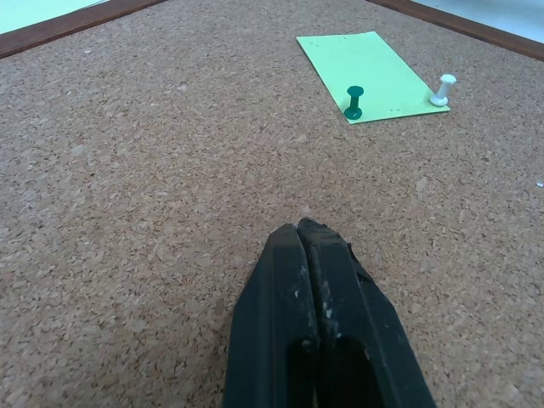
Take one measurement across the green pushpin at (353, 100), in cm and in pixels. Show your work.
Physical size ≈ 1.4 cm
Edge pixels: (352, 119), (355, 86)
Apparent size = sqrt((355 - 352)^2 + (119 - 86)^2) = 33 px
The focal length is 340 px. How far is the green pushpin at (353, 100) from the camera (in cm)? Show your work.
Distance from the camera = focal length * physical size / apparent size = 340 * 1.4 / 33 = 14.4 cm
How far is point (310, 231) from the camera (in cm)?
9.3
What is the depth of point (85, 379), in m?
0.079
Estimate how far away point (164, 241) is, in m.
0.103
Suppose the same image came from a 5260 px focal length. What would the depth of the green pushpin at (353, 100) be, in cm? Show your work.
Distance from the camera = focal length * physical size / apparent size = 5260 * 1.4 / 33 = 223.2 cm
